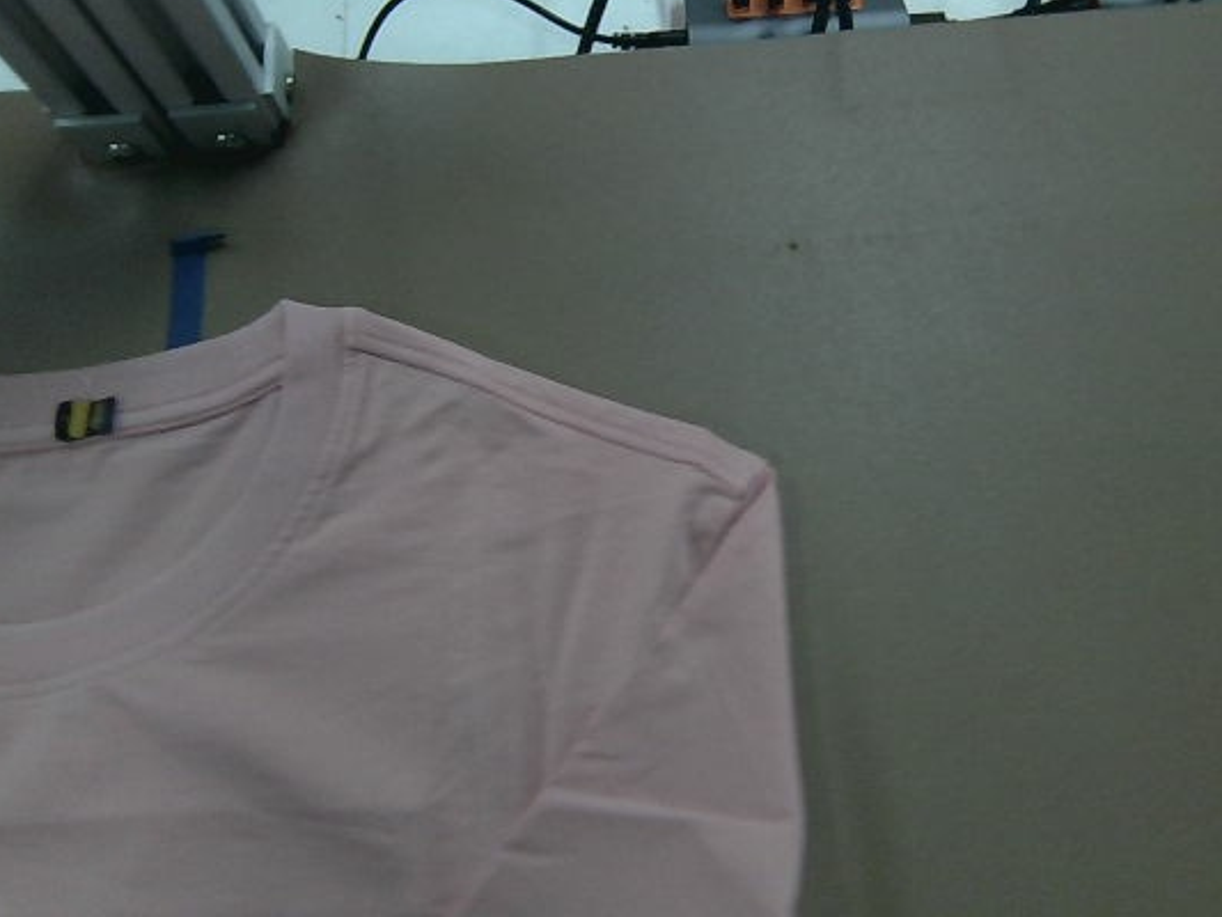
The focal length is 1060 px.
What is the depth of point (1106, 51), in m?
0.356
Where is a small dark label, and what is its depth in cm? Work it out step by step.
Location: (88, 418)
Edge pixels: (56, 419), (113, 419)
Span in pixels = 113 - 56 = 57 px
Physical span: about 1.7 cm
Depth = focal length * physical span / span in pixels = 1060 * 1.7 / 57 = 31.6 cm
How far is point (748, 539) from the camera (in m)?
0.296
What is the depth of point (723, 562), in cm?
29.4
